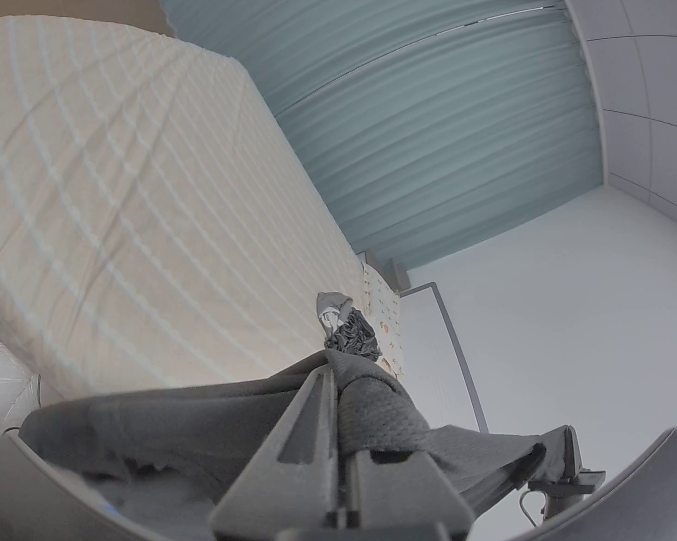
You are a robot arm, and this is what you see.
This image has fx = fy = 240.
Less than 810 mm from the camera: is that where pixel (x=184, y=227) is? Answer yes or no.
Yes
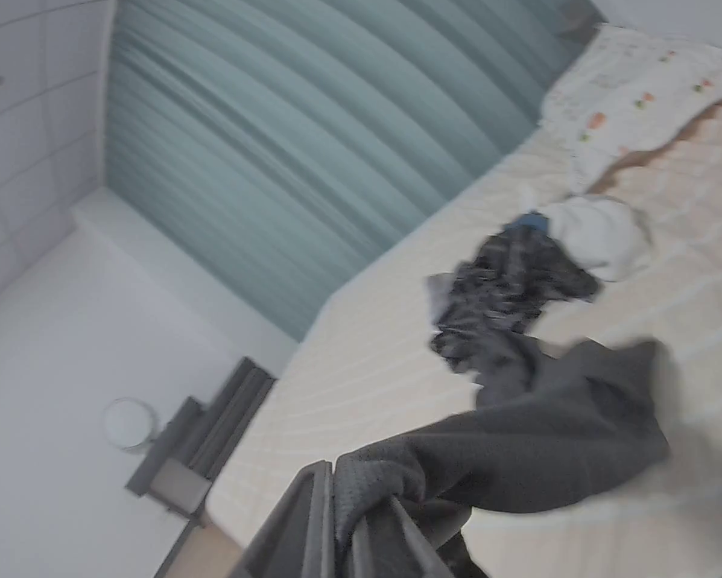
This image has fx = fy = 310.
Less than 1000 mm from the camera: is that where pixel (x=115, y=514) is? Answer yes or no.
No
